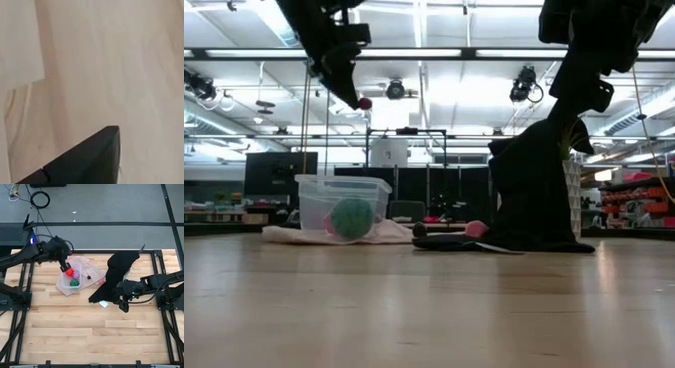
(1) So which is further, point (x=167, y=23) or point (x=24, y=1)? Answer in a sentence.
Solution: The farther one is point (x=24, y=1).
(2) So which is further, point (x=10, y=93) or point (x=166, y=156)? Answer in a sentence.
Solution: The farther one is point (x=10, y=93).
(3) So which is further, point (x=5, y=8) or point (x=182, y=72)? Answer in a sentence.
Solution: The farther one is point (x=5, y=8).
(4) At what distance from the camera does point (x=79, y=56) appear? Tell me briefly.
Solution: Roughly 31.9 centimetres from the viewpoint.
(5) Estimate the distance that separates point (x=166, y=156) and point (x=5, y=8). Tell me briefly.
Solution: Estimated: 23.2 centimetres.
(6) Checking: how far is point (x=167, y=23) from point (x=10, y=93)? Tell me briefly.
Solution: Somewhere around 16.1 centimetres.
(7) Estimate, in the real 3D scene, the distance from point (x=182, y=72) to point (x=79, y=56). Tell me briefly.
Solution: Roughly 9.9 centimetres.
